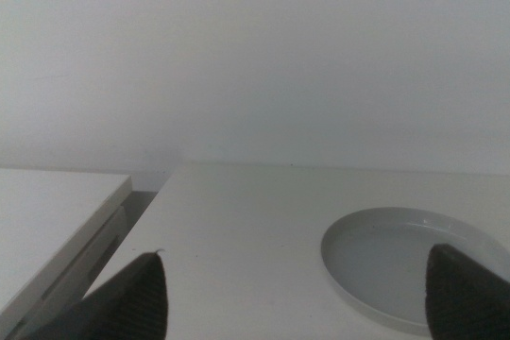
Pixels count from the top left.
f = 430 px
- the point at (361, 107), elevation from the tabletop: 98 mm
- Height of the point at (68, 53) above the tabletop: 162 mm
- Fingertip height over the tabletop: 190 mm
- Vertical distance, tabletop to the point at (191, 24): 204 mm
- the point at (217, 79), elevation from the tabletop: 133 mm
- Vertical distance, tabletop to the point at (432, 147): 40 mm
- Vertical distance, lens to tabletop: 268 mm
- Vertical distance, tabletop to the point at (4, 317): 0 mm
